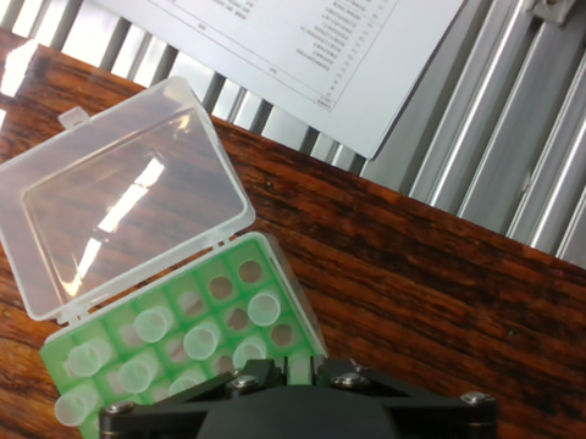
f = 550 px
> Find the real distance, not the image one, between the surface at (548, 420) and the surface at (329, 333).
17.4 centimeters
> What is the depth value of the surface at (83, 72)?
41.4 centimeters
> What's the range from the camera to the surface at (294, 111)?
41.0 centimeters
> For this image, determine the depth of the surface at (548, 420).
40.6 centimeters
> So how far away from us is the surface at (101, 205) in this picture?
32.8 centimeters
> Depth to the surface at (329, 333), please.
41.1 centimeters
